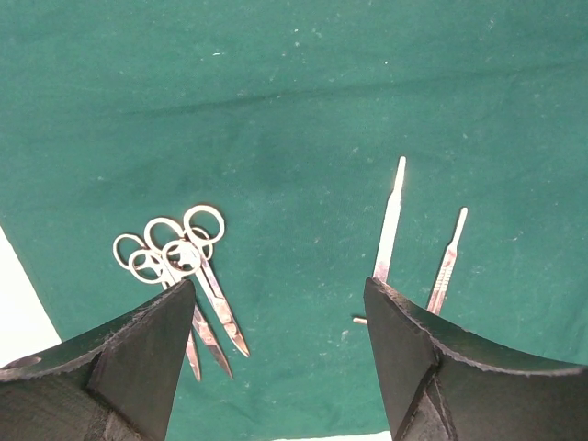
In three-dimensional space, how far apart are the surface at 572,163 and the surface at 79,231?
A: 52.9cm
B: 33.5cm
Answer: B
Report the depth value at the surface at 485,286.
A: 26.7cm
B: 14.6cm
Answer: A
Estimate depth: the surface at 338,91.
A: 21.4cm
B: 30.6cm
C: 10.4cm
D: 14.9cm
Answer: A
If I'm looking through this camera, how far away is the surface at 93,178?
A: 9.2cm
B: 23.2cm
C: 36.9cm
D: 14.6cm
Answer: B
the depth at the surface at 165,144?
A: 35.2cm
B: 22.4cm
C: 14.3cm
D: 55.3cm
Answer: B
Find the distance between the surface at 16,333 and the camera.
A: 60.2cm
B: 28.1cm
Answer: B
How far apart are the surface at 165,144 and the surface at 93,178 in real space, point to point?
A: 5.5cm
B: 12.2cm
Answer: A
Please tell me the depth of the surface at 79,231 as seen from the camera.
A: 5.1cm
B: 11.2cm
C: 24.7cm
Answer: C
